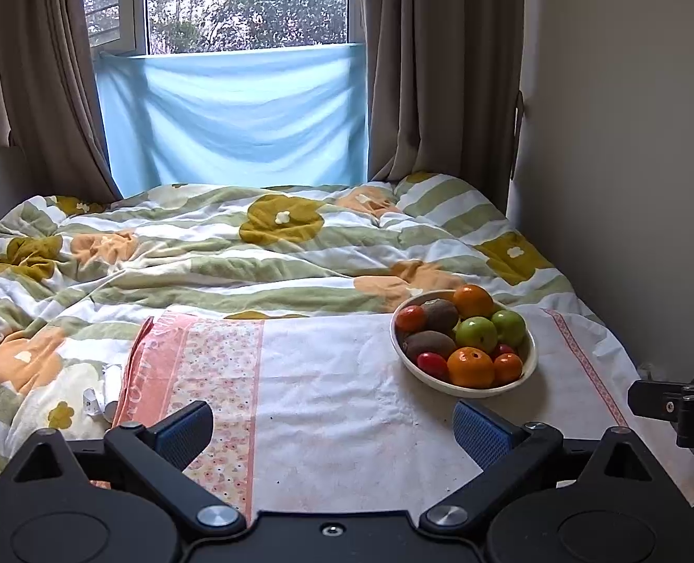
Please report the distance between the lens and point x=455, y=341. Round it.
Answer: 48 cm
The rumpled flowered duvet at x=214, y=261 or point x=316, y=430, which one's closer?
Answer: Point x=316, y=430
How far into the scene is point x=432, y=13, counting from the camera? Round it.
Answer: 111 cm
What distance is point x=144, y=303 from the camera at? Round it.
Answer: 89 cm
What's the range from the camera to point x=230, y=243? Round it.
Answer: 110 cm
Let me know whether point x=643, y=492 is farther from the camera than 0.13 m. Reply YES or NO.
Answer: NO
